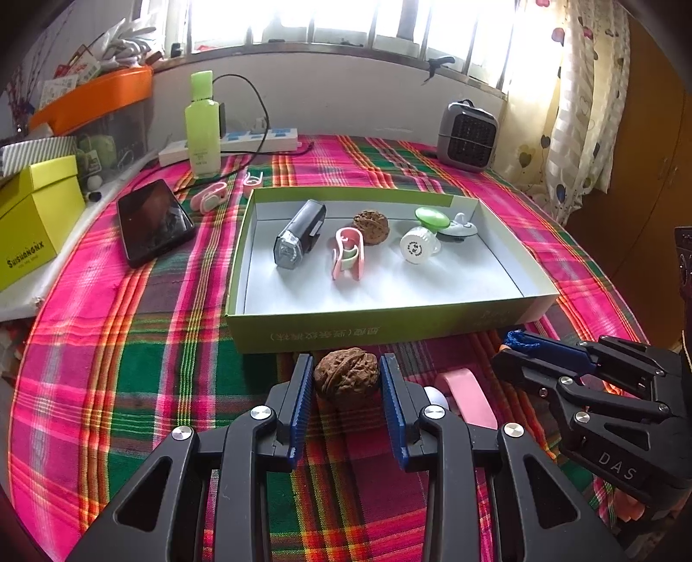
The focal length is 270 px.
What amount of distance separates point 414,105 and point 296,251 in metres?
0.610

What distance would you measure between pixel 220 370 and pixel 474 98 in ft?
2.730

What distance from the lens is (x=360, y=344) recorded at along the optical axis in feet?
0.517

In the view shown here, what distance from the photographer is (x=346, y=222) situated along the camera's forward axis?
0.821 ft

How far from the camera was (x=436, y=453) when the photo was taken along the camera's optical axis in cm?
6.4

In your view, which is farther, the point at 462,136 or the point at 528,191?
the point at 528,191

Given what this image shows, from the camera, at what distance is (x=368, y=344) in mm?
159

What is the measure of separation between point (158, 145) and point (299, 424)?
2.279ft

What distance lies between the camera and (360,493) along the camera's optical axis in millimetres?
103

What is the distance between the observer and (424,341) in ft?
0.558

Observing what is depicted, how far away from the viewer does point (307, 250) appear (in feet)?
0.677

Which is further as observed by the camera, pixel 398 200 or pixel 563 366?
pixel 398 200

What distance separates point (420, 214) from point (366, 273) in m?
0.074

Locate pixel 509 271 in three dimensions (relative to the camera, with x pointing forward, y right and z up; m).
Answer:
(0.228, 0.162, 0.022)

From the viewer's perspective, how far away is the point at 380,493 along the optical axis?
0.104 metres

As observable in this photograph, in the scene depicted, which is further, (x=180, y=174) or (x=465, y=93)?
(x=465, y=93)

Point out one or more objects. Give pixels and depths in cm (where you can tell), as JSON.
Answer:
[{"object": "power strip", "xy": [255, 138], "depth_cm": 37.3}, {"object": "brown walnut", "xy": [346, 375], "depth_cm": 10.5}, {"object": "plaid tablecloth", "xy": [130, 346], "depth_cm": 13.6}, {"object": "yellow box", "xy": [35, 221]}, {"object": "black flashlight", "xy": [301, 236], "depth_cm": 18.8}, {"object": "green box", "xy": [381, 329], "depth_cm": 14.8}]

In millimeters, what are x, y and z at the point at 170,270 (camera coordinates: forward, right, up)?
(186, -145, 19)
